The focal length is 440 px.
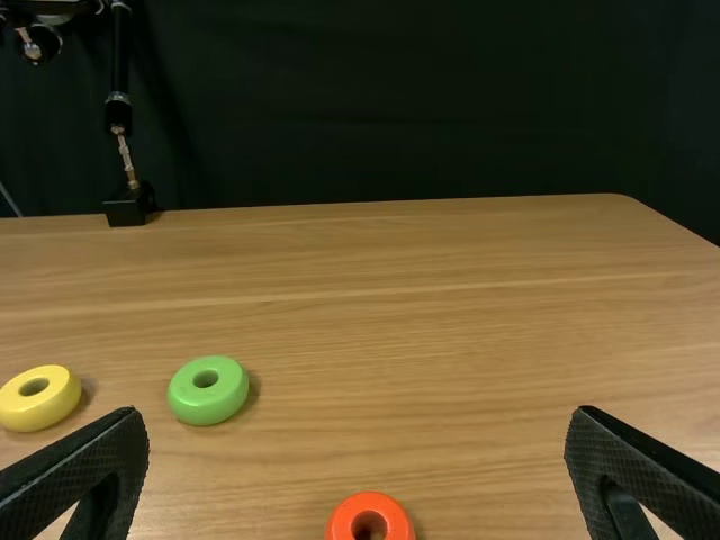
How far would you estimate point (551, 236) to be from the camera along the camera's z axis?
0.522 m

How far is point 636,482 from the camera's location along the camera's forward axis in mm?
71

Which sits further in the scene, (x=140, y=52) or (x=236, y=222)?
(x=140, y=52)

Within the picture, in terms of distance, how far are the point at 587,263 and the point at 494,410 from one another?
25.3 cm

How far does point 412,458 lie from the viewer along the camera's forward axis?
0.264 meters

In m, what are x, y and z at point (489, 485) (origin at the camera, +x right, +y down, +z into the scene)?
(0.079, 0.123, 0.249)

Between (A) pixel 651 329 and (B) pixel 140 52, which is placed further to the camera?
(B) pixel 140 52

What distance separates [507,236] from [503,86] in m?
0.259

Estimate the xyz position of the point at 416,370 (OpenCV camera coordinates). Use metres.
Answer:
(0.048, 0.074, 0.330)

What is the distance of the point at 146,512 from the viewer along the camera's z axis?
0.237m

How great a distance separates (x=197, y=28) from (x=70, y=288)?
394mm

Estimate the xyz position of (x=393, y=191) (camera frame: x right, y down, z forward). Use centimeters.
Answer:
(6.5, -13.0, 71.1)

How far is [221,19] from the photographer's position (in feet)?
1.940

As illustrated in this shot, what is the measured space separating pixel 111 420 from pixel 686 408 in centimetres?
35.2

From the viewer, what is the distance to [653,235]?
52.1 centimetres

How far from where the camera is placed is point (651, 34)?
1.987 ft

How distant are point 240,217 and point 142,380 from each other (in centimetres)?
29.6

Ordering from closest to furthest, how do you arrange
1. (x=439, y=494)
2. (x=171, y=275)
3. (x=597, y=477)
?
(x=597, y=477)
(x=439, y=494)
(x=171, y=275)

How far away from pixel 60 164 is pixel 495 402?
705 millimetres

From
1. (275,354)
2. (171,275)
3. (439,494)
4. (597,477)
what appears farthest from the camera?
(171,275)

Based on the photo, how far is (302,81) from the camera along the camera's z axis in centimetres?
63.0

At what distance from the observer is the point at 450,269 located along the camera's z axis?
0.458 m

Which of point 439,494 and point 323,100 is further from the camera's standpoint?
point 323,100
